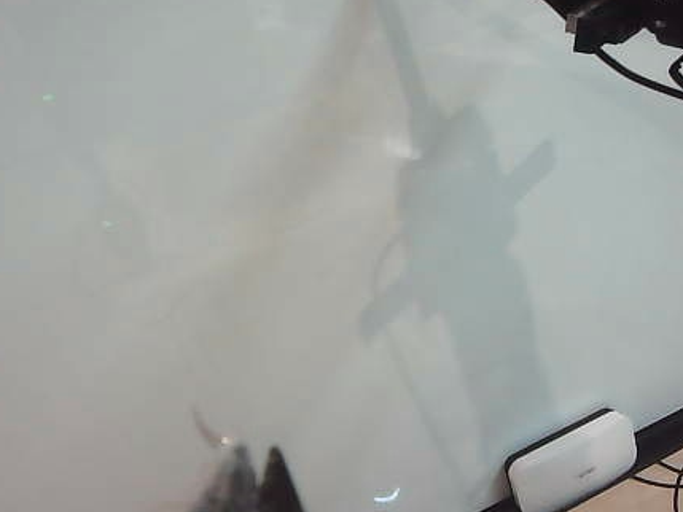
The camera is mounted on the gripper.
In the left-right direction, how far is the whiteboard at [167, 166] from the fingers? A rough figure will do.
Left: 11 cm.
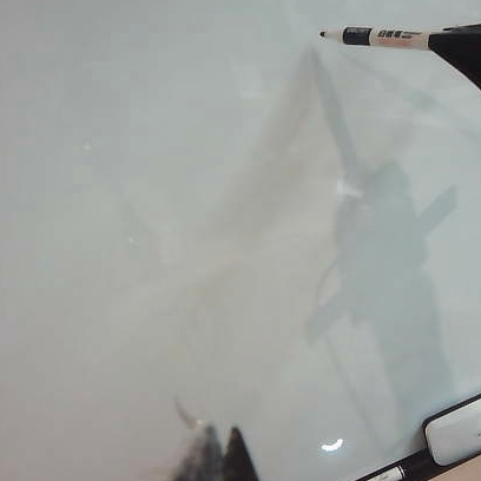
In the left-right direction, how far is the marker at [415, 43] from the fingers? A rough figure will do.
Right: 12 cm.
